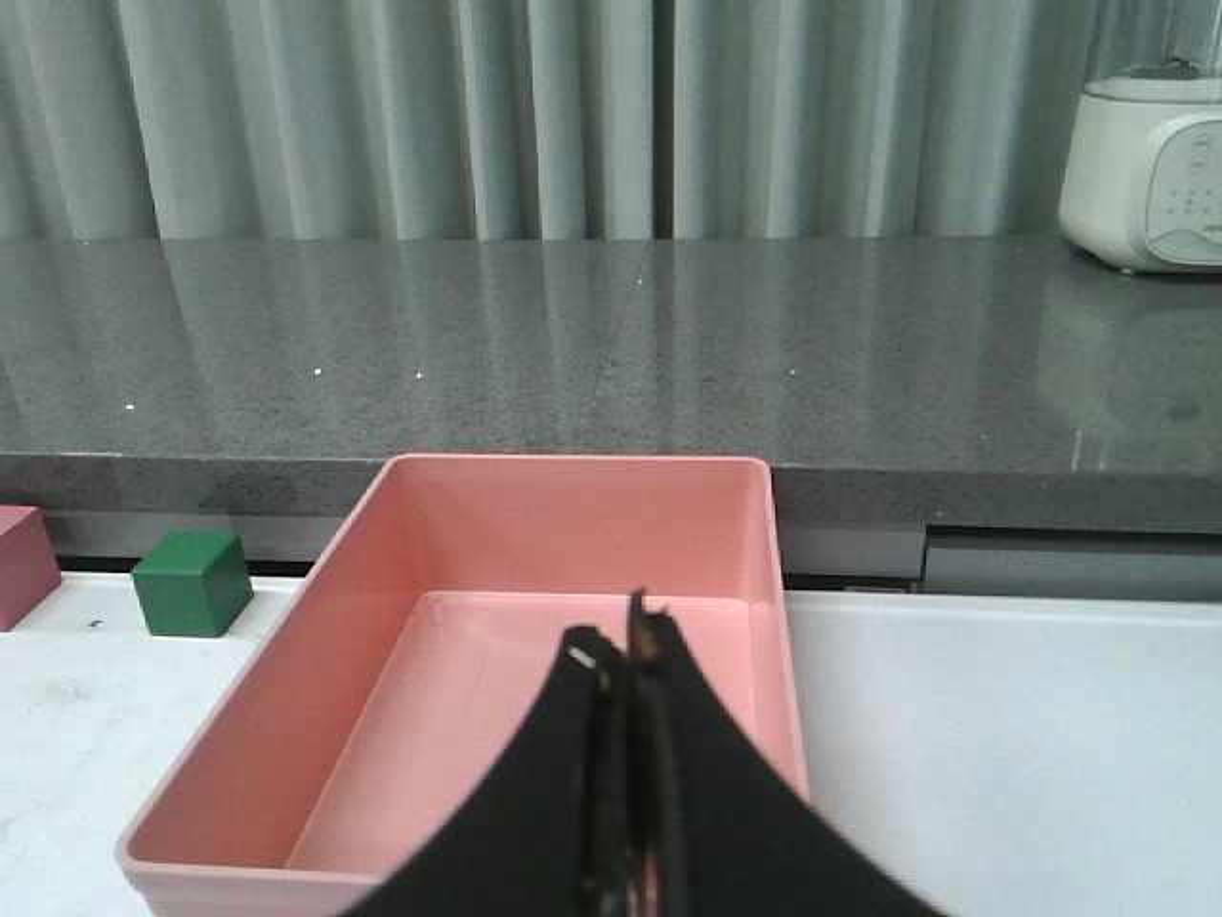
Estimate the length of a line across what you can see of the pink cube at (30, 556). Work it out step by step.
Actual size: about 6.9 cm
Edges: (30, 507), (30, 610)
Size in the image = 610 - 507 = 103 px
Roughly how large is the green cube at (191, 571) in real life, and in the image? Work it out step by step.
Actual size: about 6.6 cm
Edges: (191, 532), (191, 635)
Size in the image = 635 - 532 = 103 px
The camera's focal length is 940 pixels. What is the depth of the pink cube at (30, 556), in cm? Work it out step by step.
Distance = focal length * actual size / size in the image = 940 * 6.9 / 103 = 63.0 cm
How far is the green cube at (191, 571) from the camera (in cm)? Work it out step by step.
Distance = focal length * actual size / size in the image = 940 * 6.6 / 103 = 60.2 cm
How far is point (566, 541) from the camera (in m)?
0.61
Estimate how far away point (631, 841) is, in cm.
10.6
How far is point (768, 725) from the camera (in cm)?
44.7
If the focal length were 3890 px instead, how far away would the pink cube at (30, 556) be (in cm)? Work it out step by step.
Distance = focal length * actual size / size in the image = 3890 * 6.9 / 103 = 260.6 cm
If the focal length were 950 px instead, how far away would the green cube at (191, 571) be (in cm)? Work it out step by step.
Distance = focal length * actual size / size in the image = 950 * 6.6 / 103 = 60.9 cm
